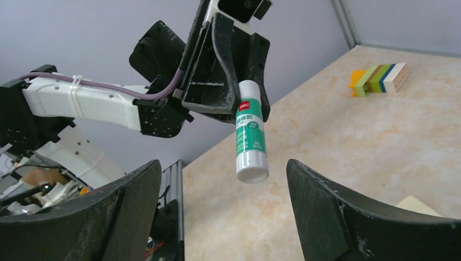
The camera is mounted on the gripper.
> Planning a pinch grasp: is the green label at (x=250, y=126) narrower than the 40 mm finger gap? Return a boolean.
True
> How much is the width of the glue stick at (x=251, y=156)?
About 18 mm
